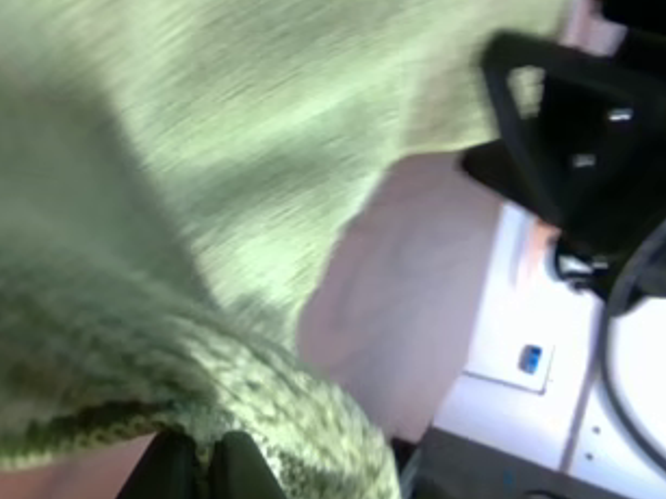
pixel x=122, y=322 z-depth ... 0.109m.
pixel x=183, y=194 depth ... 0.187m.
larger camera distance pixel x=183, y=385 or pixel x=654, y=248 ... Pixel x=654, y=248.
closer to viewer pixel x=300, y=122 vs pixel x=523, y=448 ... Pixel x=300, y=122.
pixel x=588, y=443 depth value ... 3.638m.
